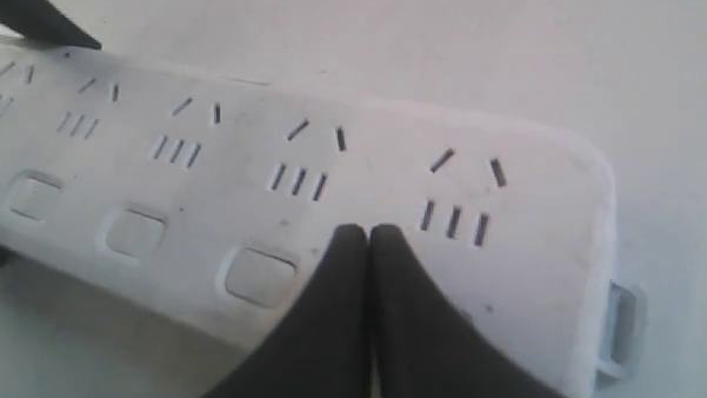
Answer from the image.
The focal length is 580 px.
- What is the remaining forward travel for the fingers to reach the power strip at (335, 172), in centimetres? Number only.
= 2.0
